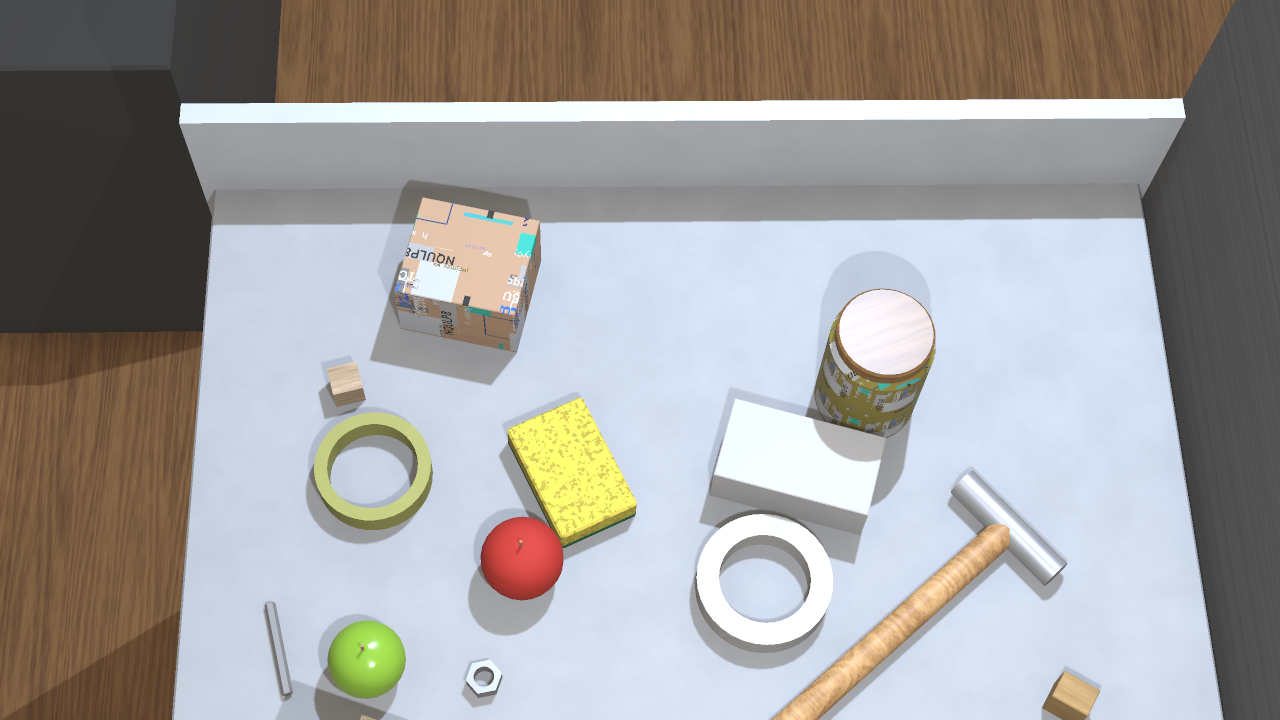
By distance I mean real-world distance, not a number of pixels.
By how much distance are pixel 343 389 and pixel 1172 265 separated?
2.442ft

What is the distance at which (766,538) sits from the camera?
1.585 m

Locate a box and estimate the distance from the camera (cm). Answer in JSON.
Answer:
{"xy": [468, 274], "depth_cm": 161.5}

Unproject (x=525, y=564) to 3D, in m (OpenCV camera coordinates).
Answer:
(-0.092, 0.164, 1.522)

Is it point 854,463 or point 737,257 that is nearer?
point 854,463

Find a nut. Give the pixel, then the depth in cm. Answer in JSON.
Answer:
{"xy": [478, 669], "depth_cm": 153.5}

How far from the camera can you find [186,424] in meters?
2.631

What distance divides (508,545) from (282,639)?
7.99 inches

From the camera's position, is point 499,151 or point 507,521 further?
point 499,151

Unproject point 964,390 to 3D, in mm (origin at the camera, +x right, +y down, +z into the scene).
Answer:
(285, 27, 1665)

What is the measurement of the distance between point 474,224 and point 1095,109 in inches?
21.74

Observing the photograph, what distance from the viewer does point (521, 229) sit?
1635 mm

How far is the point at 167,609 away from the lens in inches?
99.12

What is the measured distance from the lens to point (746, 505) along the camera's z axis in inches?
63.52

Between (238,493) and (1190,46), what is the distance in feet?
6.235

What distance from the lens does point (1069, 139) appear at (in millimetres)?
1686

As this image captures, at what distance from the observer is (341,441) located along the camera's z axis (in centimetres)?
160.9

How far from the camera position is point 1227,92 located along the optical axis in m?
1.555
